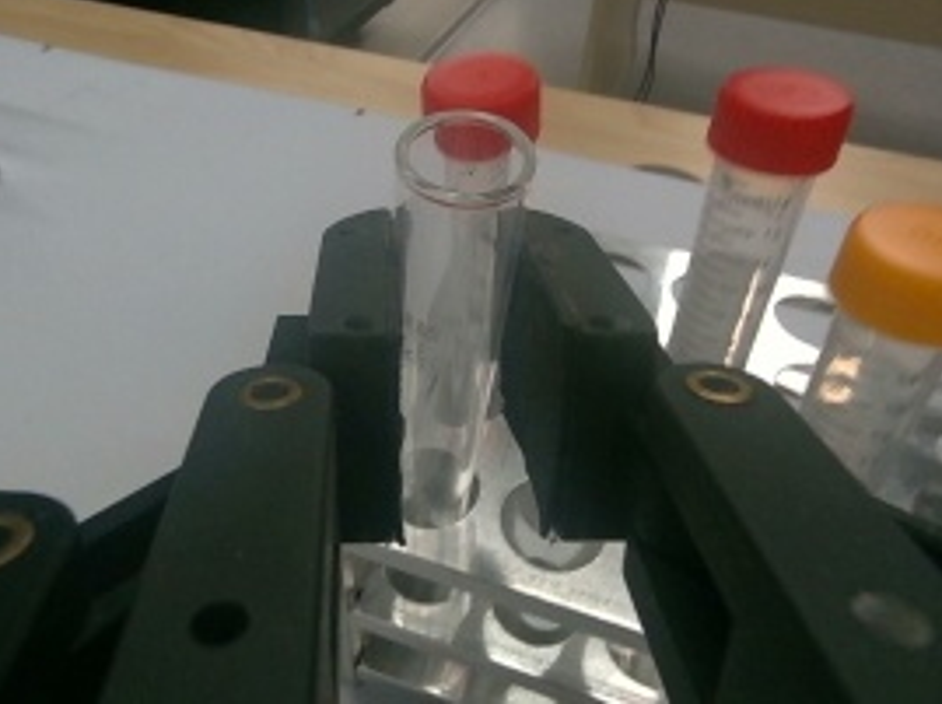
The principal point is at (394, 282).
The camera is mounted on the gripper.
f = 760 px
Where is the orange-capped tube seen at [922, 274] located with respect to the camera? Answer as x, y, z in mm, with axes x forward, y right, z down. 101, 70, -1
